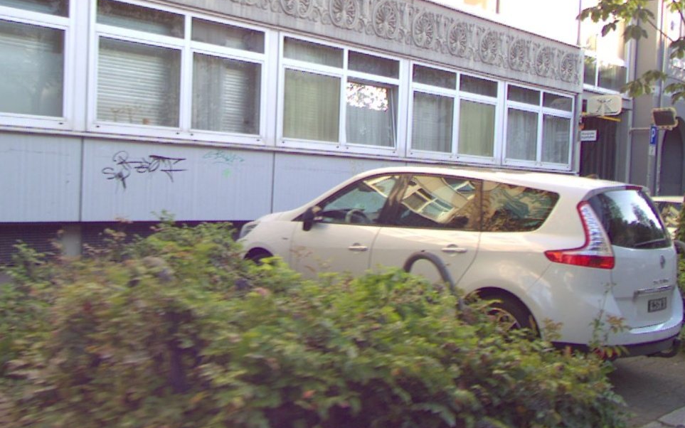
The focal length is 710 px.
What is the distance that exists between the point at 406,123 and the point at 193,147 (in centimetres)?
507

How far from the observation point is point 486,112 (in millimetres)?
16163

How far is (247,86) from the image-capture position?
11377 mm

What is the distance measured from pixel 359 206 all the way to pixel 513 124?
33.8ft

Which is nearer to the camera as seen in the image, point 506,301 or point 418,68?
point 506,301

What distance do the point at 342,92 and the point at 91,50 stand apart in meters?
4.88

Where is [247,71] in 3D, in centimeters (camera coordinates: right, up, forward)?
(-156, 224, 1138)

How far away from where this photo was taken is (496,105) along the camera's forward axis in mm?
16294

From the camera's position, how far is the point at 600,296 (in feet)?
17.8

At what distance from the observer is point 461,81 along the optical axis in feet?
49.7

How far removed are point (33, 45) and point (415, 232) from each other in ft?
18.6

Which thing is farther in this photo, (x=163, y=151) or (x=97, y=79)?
(x=163, y=151)

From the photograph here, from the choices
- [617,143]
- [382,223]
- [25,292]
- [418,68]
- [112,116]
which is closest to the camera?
[25,292]

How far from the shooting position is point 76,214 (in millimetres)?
8949

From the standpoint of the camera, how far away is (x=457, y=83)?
15.2 m

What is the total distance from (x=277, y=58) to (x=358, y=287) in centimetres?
666

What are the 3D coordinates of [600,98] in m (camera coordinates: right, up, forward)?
(6.30, 2.78, 18.77)

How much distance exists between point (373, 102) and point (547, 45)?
5.92 metres

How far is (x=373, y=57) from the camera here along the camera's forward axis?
13.4 m

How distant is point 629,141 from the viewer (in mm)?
22228

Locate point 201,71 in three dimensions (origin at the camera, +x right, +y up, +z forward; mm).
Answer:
(-2146, 2096, 10546)

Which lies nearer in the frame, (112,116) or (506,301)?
(506,301)

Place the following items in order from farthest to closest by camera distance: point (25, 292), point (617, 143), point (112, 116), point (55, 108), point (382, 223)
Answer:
point (617, 143) > point (112, 116) > point (55, 108) > point (382, 223) > point (25, 292)
